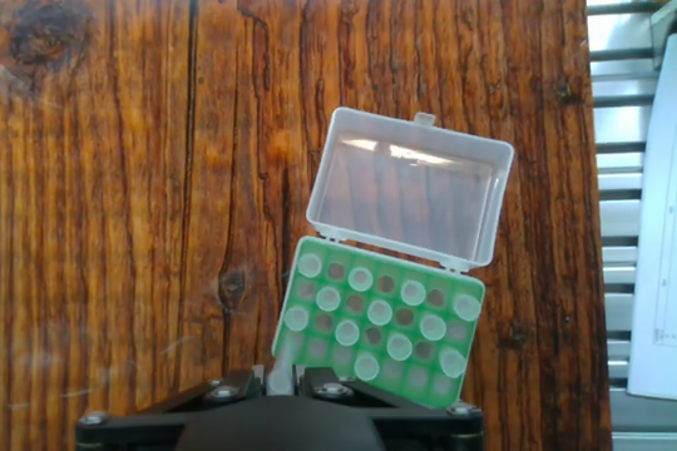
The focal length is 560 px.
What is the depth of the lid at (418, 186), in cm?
46.0
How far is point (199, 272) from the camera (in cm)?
52.5
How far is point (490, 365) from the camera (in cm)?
49.3
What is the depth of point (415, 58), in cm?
50.6
